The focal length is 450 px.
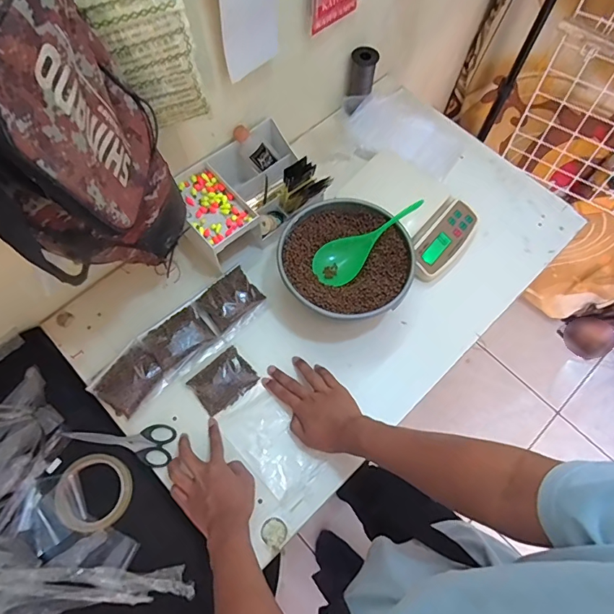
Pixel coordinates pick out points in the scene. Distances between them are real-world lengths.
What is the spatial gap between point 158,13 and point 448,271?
0.55 meters

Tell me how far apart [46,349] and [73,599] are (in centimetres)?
34.2

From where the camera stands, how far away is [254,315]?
28.56 inches

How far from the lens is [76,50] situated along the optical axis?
0.36 meters

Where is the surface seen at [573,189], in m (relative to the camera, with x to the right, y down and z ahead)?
(0.658, -0.289, 1.117)

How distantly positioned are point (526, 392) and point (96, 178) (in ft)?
4.41

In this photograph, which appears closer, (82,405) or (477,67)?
(82,405)

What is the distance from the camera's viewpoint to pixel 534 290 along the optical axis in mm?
1409

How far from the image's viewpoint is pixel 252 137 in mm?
743

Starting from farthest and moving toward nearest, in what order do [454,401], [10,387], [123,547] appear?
[454,401]
[10,387]
[123,547]

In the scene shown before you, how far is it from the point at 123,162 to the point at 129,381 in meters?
0.33

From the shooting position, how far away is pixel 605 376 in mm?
1398

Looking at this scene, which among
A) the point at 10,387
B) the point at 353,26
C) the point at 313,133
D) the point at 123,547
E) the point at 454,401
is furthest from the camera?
the point at 454,401

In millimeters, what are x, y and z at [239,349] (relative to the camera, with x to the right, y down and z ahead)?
(-106, 67, 710)

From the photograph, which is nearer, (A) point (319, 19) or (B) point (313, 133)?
(A) point (319, 19)

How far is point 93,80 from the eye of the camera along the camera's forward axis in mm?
387

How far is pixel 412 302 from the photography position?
739 mm

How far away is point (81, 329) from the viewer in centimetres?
71.5

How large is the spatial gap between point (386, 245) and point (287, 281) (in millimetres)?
163

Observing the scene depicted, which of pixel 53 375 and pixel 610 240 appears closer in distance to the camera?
pixel 53 375

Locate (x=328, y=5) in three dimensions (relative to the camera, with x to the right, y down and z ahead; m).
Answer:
(0.031, -0.440, 0.661)

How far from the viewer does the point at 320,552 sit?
118.6 centimetres

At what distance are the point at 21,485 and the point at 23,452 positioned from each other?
4.4cm
